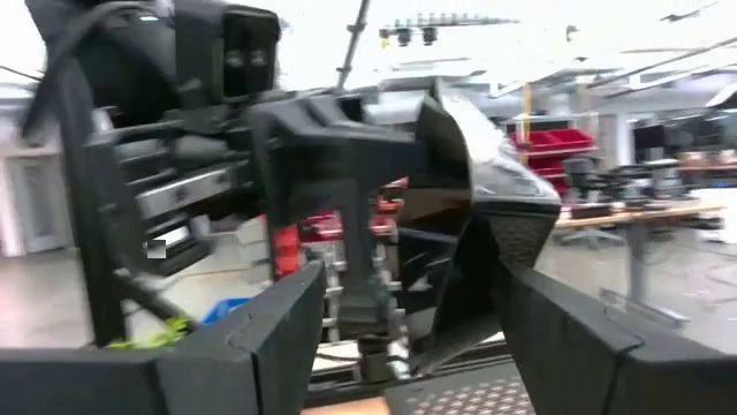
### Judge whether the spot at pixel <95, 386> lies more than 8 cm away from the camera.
no

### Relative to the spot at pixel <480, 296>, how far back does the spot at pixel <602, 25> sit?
Roughly 394.5 cm farther from the camera.

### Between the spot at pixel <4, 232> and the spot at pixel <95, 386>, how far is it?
The distance is about 562.0 cm.

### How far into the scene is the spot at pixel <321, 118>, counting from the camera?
It's roughly 17.4 cm from the lens.

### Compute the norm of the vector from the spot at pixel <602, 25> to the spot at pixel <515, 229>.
Approximately 510.3 cm.

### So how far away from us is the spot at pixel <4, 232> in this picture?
Somewhere near 402.6 cm.

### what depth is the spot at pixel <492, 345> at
Estimated at 63.7 cm.

